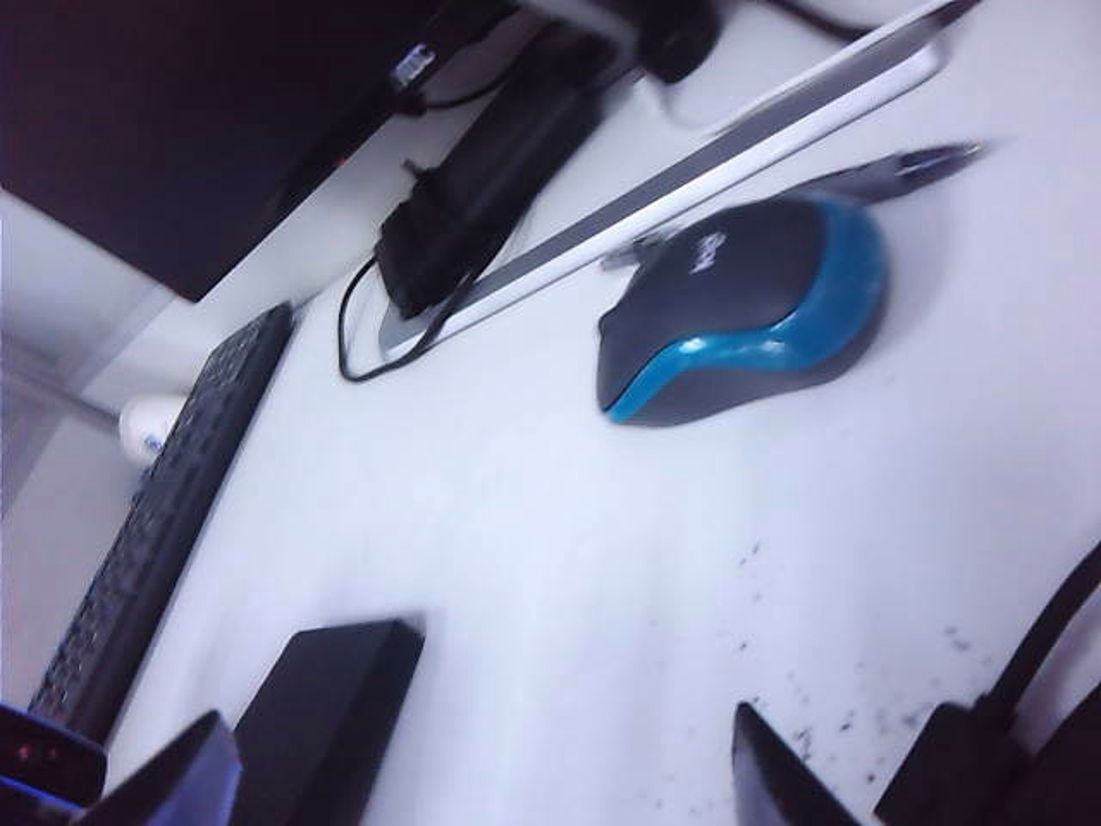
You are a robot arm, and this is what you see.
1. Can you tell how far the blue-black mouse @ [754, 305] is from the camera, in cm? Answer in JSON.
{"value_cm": 19.6}
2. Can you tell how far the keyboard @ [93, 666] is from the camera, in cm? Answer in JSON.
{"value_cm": 47.8}
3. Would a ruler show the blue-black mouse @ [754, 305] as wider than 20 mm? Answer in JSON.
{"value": true}
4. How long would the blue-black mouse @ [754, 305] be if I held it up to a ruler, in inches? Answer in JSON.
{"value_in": 3.4}
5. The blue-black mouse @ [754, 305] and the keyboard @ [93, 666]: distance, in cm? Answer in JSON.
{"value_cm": 47.2}
